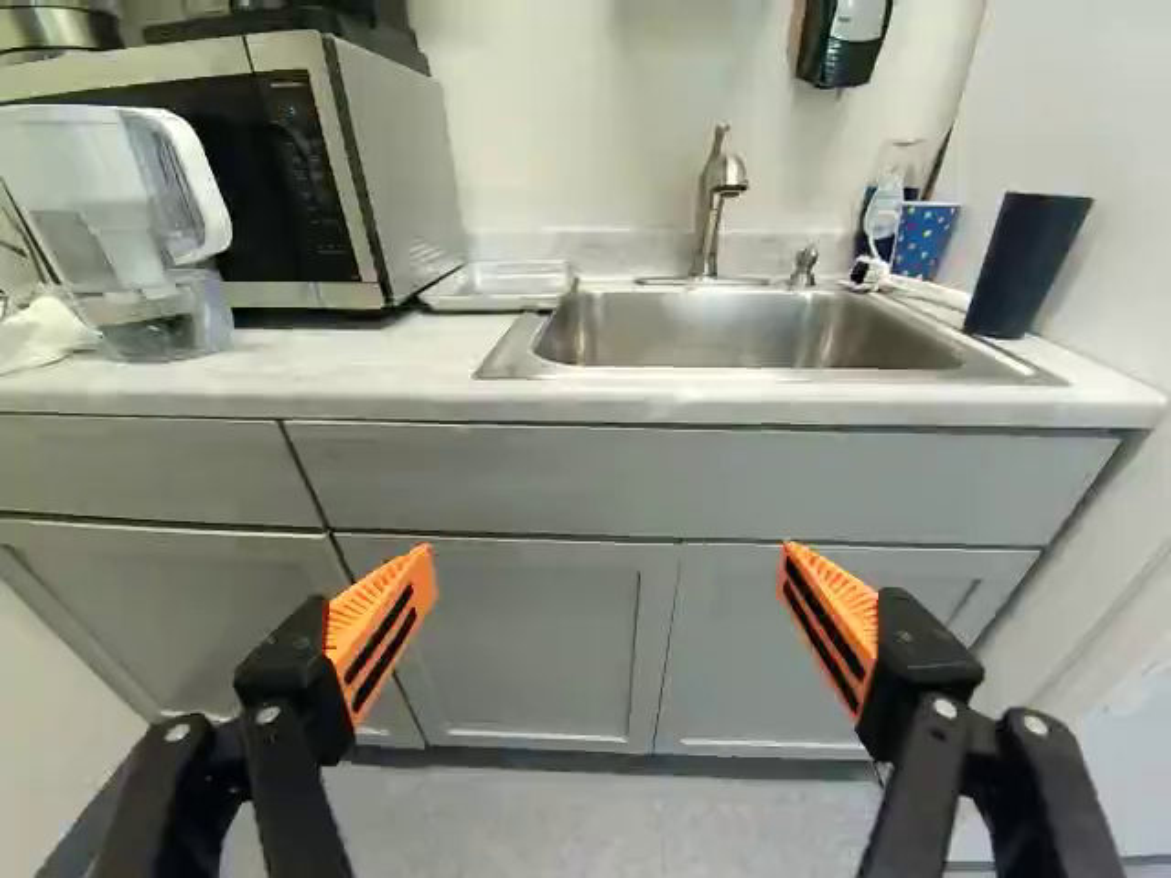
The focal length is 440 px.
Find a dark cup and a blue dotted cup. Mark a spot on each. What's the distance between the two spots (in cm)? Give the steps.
Dark cup: at (1038, 227), depth ≈ 49.4 cm
Blue dotted cup: at (928, 220), depth ≈ 72.9 cm
Gap in the image plane ≈ 14.0 cm
Depth gap = 72.9 − 49.4 = 23.5 cm
Distance = √(gap in the image plane² + depth gap²) = √(14.0² + 23.5²) = 27.4 cm
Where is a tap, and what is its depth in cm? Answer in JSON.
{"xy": [725, 174], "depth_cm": 60.4}
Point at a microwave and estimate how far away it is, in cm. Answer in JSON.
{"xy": [322, 136], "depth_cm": 49.7}
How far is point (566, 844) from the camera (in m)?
0.774
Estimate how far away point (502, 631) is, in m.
0.656
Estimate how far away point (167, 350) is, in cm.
51.2
